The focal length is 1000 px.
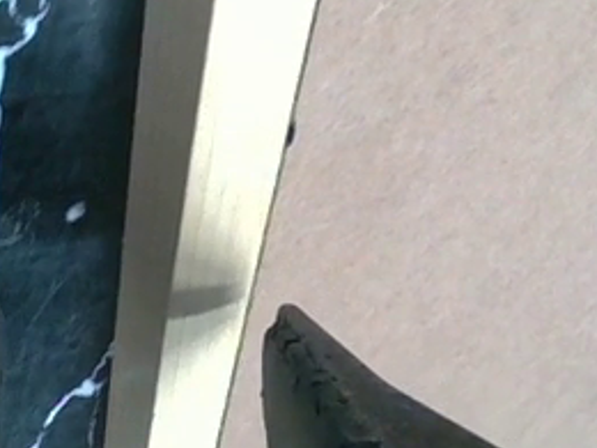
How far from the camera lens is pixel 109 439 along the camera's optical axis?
0.616 ft

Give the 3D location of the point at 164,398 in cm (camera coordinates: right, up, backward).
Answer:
(-2.3, -2.9, -16.6)

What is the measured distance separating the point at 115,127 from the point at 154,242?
19 mm

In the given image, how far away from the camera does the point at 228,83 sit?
125 millimetres

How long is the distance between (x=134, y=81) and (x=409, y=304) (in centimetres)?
8.8

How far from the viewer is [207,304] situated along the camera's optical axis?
0.155 m

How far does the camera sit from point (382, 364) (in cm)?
21.2

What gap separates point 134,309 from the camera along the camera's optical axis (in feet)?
0.522

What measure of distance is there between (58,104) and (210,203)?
2.6 centimetres

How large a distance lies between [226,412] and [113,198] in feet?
0.183

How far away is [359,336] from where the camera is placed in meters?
0.199

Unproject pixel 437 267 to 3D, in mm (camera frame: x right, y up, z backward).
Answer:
(26, -8, -198)

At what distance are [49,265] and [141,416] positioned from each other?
37 mm

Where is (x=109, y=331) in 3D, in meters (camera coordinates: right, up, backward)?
(-0.033, -0.018, -0.168)

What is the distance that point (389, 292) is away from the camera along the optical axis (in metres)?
0.194

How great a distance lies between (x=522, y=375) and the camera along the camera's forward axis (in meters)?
0.261

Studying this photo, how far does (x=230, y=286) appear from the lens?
156mm
